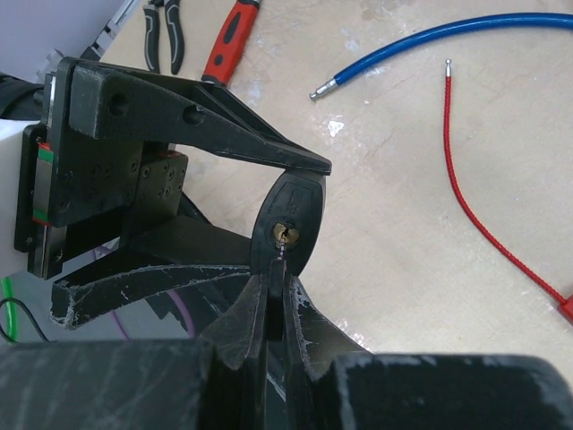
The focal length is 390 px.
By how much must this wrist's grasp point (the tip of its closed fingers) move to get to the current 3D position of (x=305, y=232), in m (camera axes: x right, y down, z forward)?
(0.013, -0.020, 0.030)

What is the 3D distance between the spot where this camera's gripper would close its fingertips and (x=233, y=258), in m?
0.059

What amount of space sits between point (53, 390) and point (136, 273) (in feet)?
0.490

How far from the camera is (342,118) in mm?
423

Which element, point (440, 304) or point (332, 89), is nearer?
point (440, 304)

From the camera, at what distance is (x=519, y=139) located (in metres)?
0.363

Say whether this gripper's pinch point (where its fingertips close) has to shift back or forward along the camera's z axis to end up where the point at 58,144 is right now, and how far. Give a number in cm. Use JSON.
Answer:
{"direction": "back", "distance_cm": 1.8}

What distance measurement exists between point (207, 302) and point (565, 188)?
1.250 ft

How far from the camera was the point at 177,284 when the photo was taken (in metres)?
0.187

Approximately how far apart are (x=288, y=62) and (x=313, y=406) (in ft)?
1.474

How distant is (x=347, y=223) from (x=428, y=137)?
0.387 feet

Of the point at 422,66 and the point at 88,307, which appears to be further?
the point at 422,66

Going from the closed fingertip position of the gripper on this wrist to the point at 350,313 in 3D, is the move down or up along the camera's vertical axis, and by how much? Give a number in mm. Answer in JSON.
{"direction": "down", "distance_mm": 74}

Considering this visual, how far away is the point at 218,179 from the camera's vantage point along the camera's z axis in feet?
1.541

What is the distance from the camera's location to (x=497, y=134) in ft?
1.215

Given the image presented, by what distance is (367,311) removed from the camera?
40.0 cm

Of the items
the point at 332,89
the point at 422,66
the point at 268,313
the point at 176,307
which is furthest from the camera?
the point at 176,307

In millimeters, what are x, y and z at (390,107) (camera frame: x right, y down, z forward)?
(108, -111, 406)

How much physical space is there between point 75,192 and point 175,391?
137 millimetres

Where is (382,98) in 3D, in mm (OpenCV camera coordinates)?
(101, -121, 410)

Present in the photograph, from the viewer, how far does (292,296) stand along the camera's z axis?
11.5cm

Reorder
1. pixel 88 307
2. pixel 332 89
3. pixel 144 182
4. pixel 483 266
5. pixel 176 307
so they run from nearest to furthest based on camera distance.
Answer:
pixel 88 307
pixel 144 182
pixel 483 266
pixel 332 89
pixel 176 307

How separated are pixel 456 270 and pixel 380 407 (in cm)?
38.0

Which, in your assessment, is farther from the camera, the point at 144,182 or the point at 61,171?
the point at 144,182

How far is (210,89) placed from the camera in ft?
0.664

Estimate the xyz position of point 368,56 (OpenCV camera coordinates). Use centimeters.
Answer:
(8.5, -16.5, 40.8)

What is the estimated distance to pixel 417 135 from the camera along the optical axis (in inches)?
15.55
